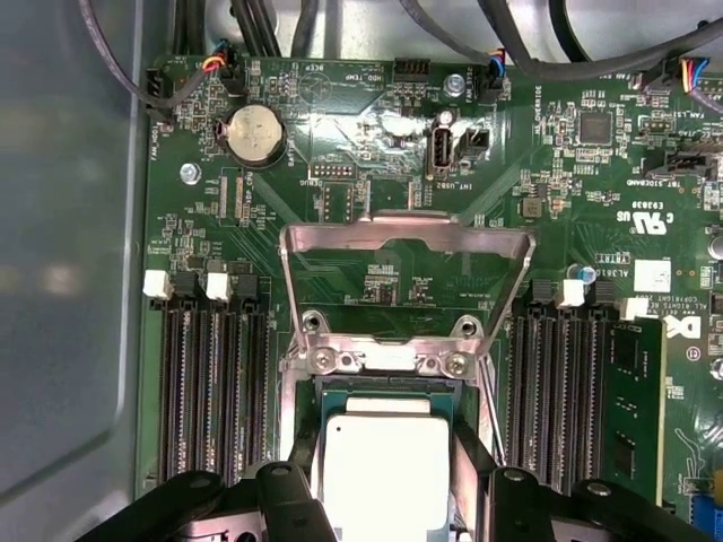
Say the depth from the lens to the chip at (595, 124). 16.2 cm.
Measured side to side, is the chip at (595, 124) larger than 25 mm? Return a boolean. False
